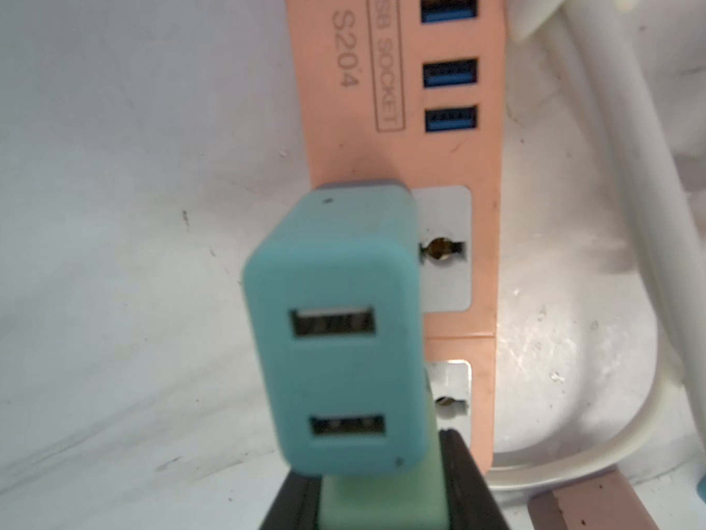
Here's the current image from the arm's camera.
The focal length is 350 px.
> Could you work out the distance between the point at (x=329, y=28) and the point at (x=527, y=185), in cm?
About 7.7cm.
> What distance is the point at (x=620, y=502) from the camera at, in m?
About 0.145m.
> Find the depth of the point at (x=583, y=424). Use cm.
About 14.6cm.
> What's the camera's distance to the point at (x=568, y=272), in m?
About 0.122m.
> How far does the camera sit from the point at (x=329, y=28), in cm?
About 7.6cm.
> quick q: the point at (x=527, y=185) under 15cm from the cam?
Yes.
